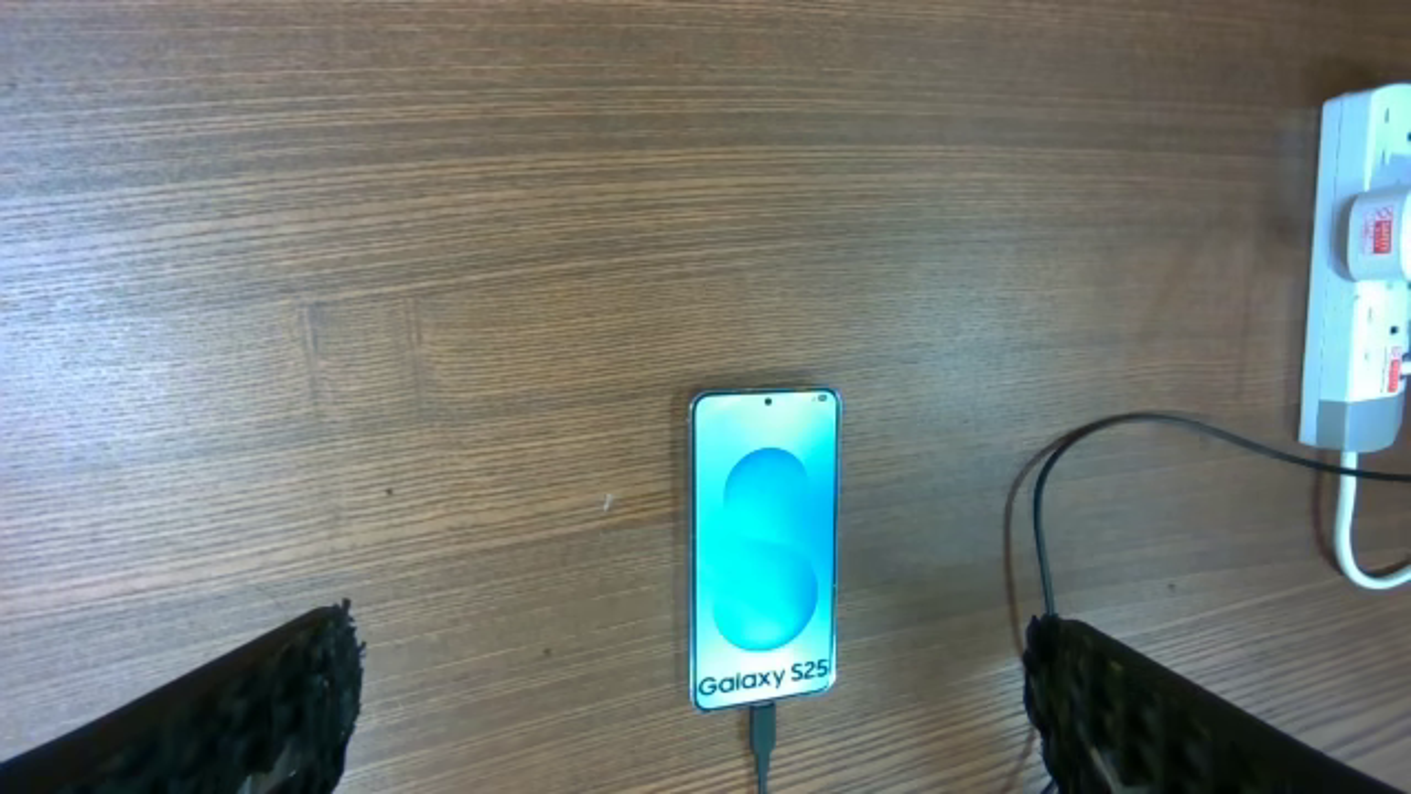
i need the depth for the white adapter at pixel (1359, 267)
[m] Somewhere near 0.387 meters.
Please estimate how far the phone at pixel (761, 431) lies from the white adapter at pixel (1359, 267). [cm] Roughly 35.2 centimeters in a straight line.
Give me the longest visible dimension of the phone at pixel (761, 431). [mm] It comes to about 143 millimeters.
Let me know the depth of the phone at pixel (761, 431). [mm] I'd say 311 millimeters.
